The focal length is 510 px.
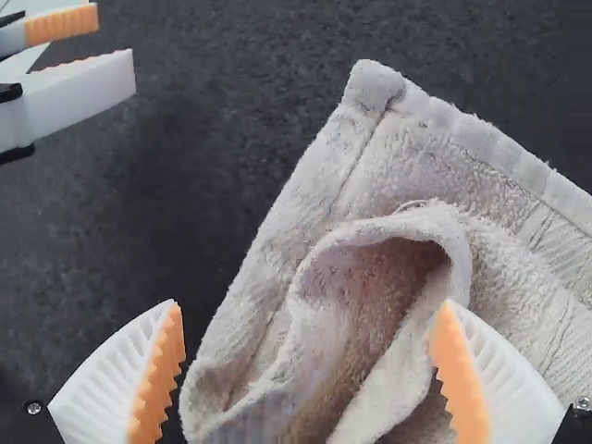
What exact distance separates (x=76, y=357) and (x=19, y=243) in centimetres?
8.1

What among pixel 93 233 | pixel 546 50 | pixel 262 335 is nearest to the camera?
pixel 262 335

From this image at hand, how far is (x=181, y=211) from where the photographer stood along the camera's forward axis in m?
0.20

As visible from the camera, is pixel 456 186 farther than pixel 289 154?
No

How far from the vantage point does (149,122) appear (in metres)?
0.22

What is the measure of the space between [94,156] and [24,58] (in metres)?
0.13

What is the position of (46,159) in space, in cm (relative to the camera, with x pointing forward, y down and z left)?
(24.7, -4.1, 14.2)

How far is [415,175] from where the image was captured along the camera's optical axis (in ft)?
0.45

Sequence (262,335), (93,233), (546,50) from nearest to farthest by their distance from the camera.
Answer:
(262,335) < (546,50) < (93,233)

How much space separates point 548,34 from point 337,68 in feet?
0.29

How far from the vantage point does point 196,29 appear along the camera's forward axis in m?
0.23

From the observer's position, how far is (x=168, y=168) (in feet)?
0.69

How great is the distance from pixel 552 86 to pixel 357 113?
82 mm

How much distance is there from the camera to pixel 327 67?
0.19 meters

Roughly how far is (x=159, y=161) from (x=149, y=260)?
4.4cm

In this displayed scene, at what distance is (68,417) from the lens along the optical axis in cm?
8.3

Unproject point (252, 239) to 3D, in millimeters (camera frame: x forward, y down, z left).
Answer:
(189, 2, 19)

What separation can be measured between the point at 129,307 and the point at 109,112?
0.330 feet

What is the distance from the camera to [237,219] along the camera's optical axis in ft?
0.63

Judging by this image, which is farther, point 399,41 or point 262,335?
point 399,41

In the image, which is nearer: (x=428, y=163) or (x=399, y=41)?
(x=428, y=163)

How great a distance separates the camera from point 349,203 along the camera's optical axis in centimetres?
14.0

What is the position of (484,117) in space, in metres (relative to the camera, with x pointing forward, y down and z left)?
(0.169, -0.042, -0.065)
